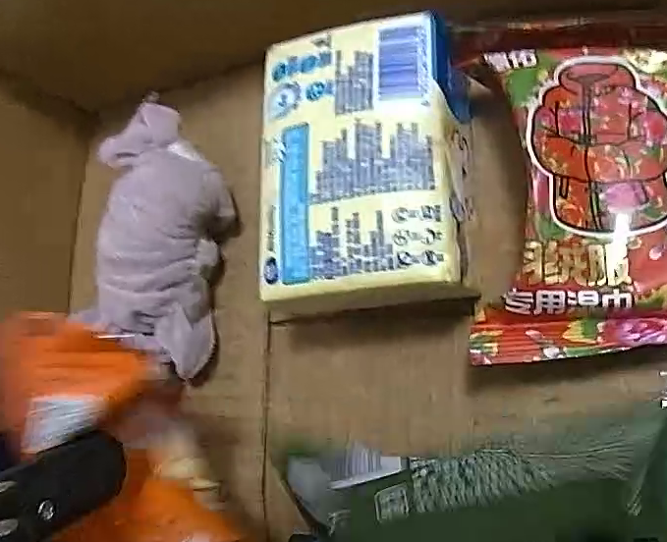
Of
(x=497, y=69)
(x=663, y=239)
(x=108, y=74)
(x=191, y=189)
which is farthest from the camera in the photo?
(x=108, y=74)

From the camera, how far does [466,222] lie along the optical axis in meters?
0.178

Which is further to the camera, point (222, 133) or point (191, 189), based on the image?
point (222, 133)

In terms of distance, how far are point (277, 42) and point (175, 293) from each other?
0.357 ft

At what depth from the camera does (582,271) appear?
150 mm

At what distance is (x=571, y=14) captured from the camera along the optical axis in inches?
7.90

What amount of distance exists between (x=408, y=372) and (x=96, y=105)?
0.203 meters

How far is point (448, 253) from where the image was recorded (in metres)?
0.161

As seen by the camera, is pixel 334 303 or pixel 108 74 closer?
pixel 334 303

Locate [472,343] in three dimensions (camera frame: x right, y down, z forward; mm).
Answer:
(38, 20, 162)

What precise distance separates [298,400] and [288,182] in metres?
0.080

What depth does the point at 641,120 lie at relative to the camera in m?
0.153

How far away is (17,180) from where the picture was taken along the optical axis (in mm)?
251

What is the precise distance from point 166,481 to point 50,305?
0.146m

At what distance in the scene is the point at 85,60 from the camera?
0.787 ft

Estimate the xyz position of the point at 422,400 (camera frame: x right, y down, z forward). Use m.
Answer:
(0.029, 0.043, 0.195)

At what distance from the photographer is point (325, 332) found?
0.709 feet

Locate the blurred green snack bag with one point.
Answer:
[497, 513]
